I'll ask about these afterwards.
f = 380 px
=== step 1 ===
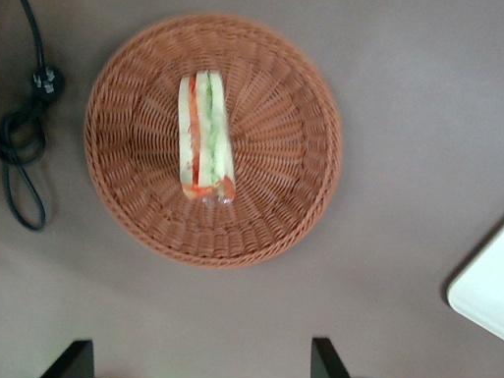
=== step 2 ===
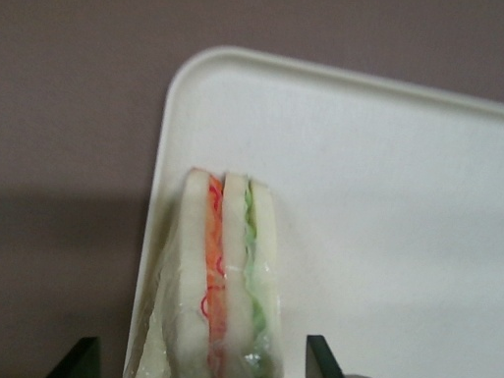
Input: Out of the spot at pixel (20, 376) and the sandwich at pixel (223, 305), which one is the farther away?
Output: the spot at pixel (20, 376)
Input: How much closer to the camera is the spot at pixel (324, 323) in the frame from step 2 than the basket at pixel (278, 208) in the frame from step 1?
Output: 25.7 cm
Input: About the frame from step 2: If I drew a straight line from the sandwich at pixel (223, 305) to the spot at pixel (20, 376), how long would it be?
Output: approx. 14.5 cm
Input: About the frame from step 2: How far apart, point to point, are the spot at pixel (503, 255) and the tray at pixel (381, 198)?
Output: approx. 9.1 cm
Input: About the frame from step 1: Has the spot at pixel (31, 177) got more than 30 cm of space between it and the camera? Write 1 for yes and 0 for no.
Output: 1
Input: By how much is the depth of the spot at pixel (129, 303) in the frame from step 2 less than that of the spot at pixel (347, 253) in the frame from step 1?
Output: 29.6 cm
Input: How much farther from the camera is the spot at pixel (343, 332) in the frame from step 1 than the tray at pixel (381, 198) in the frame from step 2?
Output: 32.1 cm
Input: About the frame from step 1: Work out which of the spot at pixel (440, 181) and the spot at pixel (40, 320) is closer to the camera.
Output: the spot at pixel (440, 181)
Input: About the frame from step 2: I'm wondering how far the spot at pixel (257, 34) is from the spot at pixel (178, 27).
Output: approx. 4.5 cm
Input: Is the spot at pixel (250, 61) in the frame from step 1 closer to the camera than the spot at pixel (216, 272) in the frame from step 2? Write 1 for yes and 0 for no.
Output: 0
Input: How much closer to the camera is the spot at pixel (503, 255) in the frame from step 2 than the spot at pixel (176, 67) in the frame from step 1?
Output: 20.0 cm
